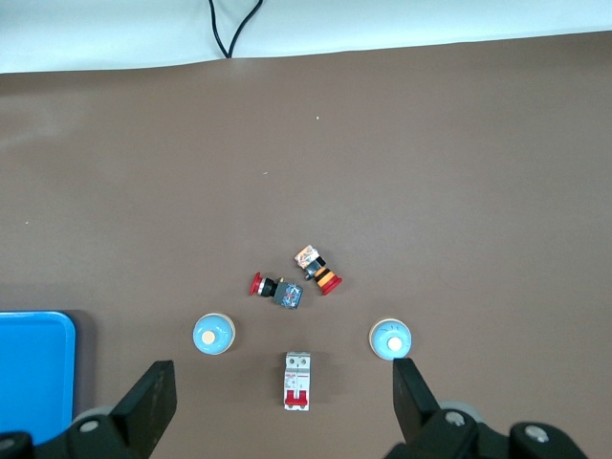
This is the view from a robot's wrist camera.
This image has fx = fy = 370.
Camera distance of the spot at pixel 597,120? I need it in centimetres. Reply in plain English.
In camera coordinates, the spot at pixel 597,120 has a depth of 61.5 centimeters.
Guess how far the spot at pixel 228,81 is from the lens. I need it in centimetres. Reply in plain English.
The photo places the spot at pixel 228,81 at a depth of 63.1 centimeters.
please estimate depth for the spot at pixel 263,301
I need it in centimetres. Reply in plain English.
The spot at pixel 263,301 is at a depth of 59.3 centimeters.
